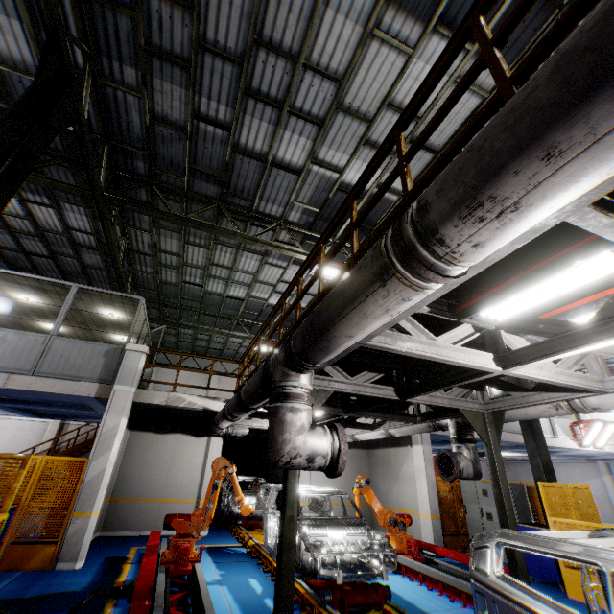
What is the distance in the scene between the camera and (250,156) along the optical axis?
304 inches

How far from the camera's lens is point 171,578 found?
245 inches

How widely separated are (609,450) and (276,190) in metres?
21.0

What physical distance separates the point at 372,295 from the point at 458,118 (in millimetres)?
6806

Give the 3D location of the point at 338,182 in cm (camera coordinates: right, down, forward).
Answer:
(84, -335, 827)

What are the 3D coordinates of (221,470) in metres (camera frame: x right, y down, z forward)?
(-2.07, 3.95, 7.42)

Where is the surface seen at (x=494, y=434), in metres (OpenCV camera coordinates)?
(3.51, 2.38, 5.74)

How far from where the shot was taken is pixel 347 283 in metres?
2.29

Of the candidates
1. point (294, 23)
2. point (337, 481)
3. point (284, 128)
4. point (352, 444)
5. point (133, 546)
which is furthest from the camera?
point (352, 444)

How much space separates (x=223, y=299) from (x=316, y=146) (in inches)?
349

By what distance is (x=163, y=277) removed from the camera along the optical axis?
42.8ft

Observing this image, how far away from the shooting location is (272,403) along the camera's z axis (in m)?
3.55

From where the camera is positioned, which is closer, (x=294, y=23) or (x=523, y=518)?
(x=294, y=23)

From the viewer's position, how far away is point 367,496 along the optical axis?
9.00 meters

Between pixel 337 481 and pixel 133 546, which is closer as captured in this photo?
pixel 133 546

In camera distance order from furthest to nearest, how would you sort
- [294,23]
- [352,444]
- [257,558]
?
[352,444]
[257,558]
[294,23]

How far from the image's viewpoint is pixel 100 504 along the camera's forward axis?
307 inches

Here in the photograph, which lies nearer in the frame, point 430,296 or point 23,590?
point 430,296

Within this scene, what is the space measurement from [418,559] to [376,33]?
11.7 m

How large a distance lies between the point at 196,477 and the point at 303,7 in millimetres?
14085

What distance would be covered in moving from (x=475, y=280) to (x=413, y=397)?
2.50 m

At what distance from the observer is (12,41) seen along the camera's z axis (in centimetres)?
586

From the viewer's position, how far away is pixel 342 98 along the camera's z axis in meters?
6.48
